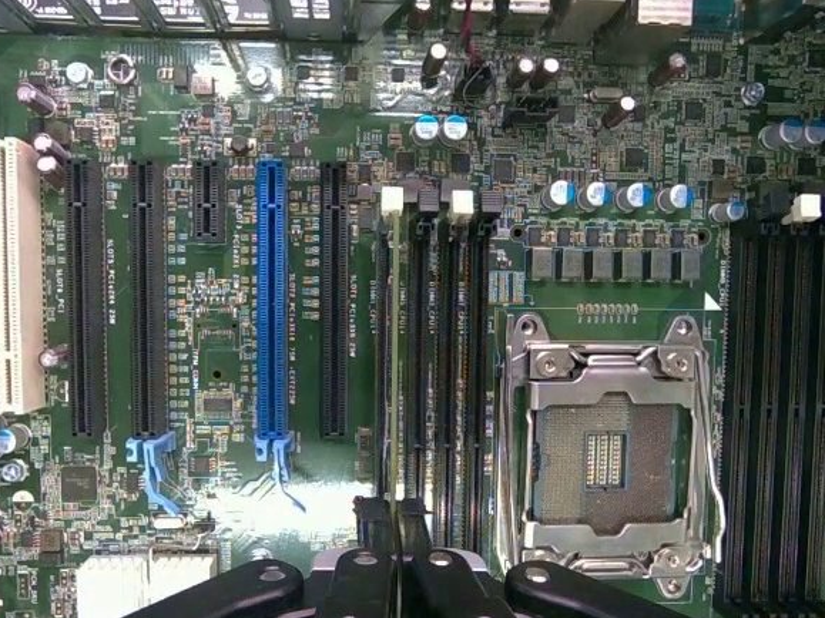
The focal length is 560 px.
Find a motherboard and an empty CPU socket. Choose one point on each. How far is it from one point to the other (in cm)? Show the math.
Motherboard: pixel (214, 348), depth ≈ 19.2 cm
Empty CPU socket: pixel (611, 447), depth ≈ 19.8 cm
Offset across the image ≈ 14.3 cm
Depth offset = 19.8 - 19.2 = 0.6 cm
Straight-line distance = sqrt(offset across the image^2 + depth offset^2) = sqrt(14.3^2 + 0.6^2) = 14.3 cm
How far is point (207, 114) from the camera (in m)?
0.19
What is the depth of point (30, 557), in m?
0.19
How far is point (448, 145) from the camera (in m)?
0.19
